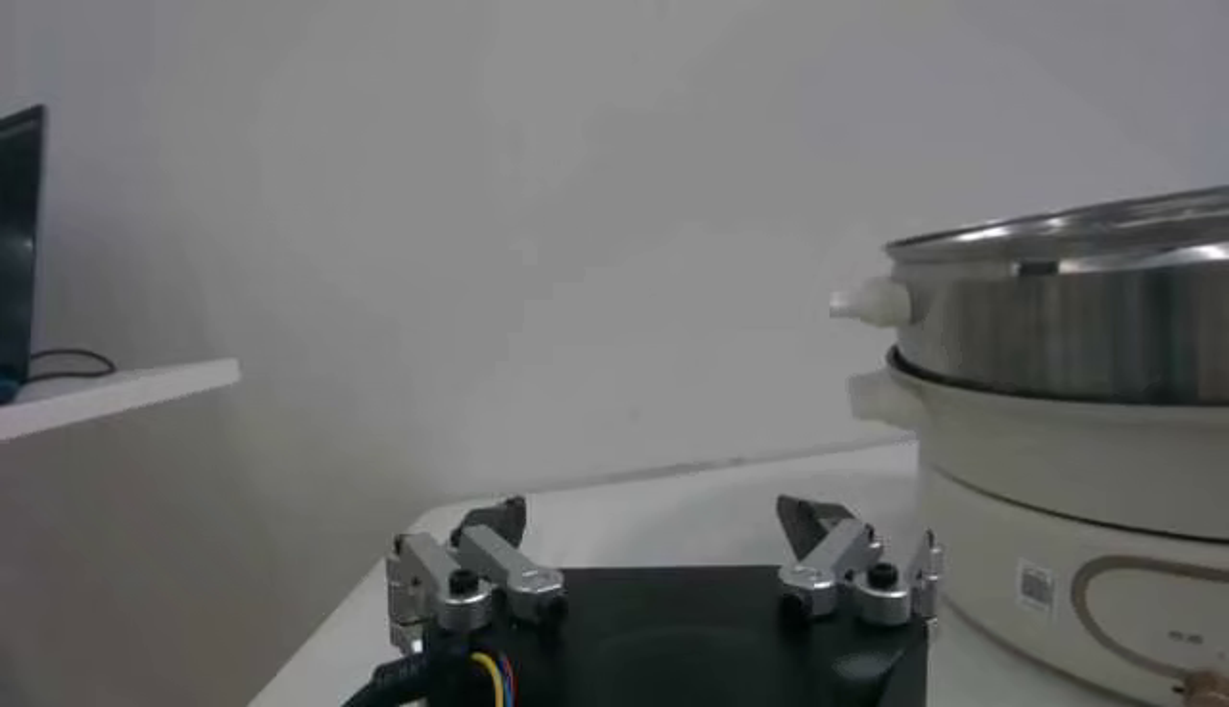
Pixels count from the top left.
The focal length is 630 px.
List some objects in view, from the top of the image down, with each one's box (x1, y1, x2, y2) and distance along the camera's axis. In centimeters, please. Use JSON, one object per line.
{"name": "stainless steel steamer pot", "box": [831, 186, 1229, 405], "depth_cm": 24.4}
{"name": "white electric cooker", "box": [831, 188, 1229, 707], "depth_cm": 26.8}
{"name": "white wall shelf", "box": [0, 359, 240, 442], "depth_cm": 35.9}

